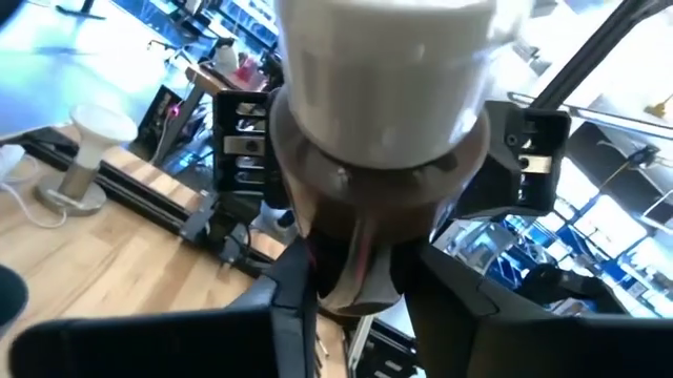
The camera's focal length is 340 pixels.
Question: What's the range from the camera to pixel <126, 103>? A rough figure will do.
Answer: 9 ft

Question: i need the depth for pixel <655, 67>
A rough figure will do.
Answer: 8 ft

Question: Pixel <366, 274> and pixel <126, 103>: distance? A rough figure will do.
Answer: 11 ft

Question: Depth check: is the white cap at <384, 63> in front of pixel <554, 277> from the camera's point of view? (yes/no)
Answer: yes

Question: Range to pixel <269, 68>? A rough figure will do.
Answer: 7 ft

